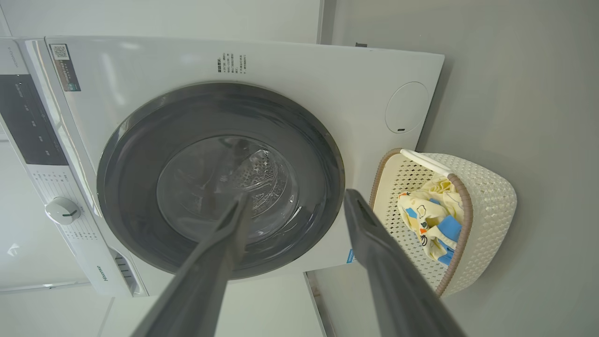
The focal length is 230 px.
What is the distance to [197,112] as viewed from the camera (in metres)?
0.374

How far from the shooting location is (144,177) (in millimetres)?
417

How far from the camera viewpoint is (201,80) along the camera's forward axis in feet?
1.220

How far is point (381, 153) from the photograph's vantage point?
0.526 m

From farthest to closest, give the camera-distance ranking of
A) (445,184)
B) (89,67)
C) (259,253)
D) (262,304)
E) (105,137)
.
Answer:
(262,304)
(259,253)
(445,184)
(105,137)
(89,67)

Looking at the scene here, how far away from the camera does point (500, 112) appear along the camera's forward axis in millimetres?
393

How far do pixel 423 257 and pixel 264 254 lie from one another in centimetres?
37.6

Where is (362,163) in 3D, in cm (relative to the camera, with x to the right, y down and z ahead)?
(14.2, -0.9, 52.7)

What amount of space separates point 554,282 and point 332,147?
0.395 m

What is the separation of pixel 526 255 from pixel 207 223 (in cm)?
60.2

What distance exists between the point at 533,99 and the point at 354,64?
0.280 metres

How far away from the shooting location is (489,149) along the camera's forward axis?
41.5 centimetres

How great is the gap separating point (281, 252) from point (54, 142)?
48.4 cm

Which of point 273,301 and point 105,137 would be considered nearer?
point 105,137

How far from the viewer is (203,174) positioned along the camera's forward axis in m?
0.480

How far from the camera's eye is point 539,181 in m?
0.342

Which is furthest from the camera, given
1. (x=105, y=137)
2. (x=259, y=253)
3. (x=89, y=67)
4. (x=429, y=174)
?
(x=259, y=253)

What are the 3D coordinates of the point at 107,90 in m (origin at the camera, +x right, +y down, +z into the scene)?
(-0.291, -0.117, 0.346)

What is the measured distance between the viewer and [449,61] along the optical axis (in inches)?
19.12

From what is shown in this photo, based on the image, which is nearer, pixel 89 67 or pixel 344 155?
pixel 89 67

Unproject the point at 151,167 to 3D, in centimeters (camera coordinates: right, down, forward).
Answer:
(-26.4, 0.0, 41.5)

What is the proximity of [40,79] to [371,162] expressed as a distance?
58.9cm

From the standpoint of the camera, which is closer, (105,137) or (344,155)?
(105,137)
